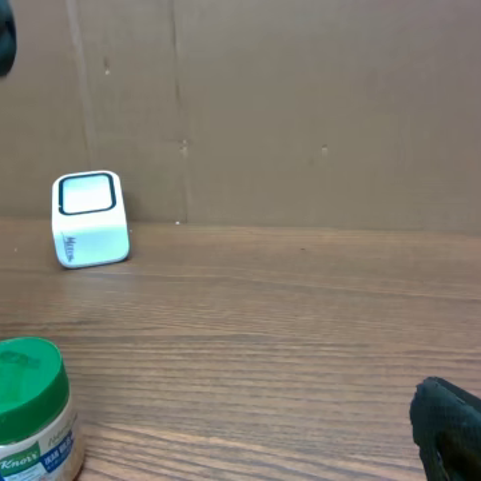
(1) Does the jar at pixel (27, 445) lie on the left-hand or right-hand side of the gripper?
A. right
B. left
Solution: B. left
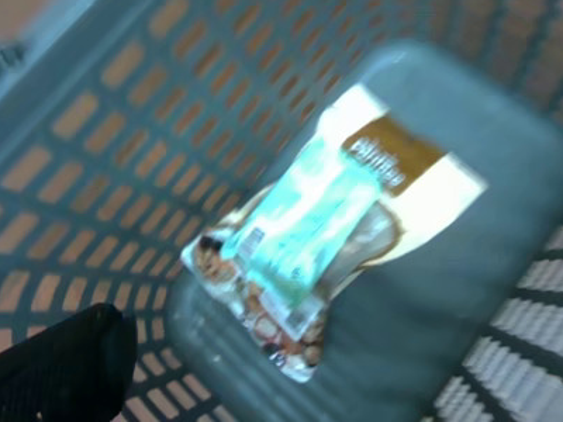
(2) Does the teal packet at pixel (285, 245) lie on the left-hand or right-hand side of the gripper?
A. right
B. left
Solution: B. left
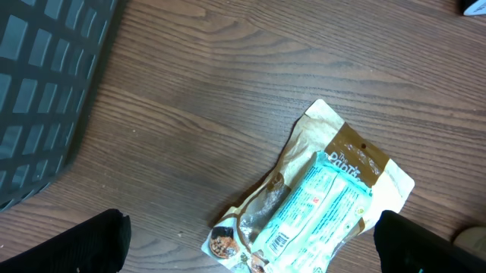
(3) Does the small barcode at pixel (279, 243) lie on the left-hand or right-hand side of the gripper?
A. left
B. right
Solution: B. right
